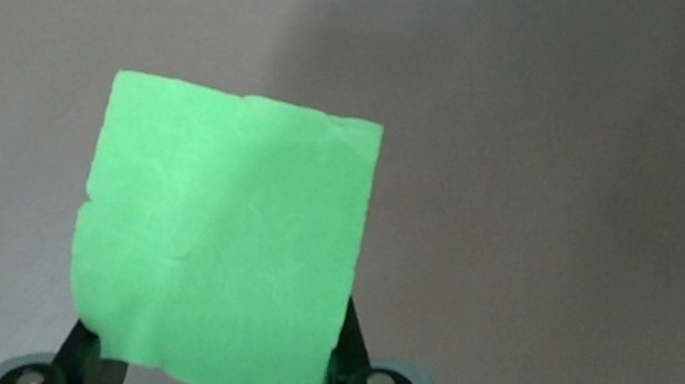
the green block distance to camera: 0.13 meters
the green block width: 0.06 meters
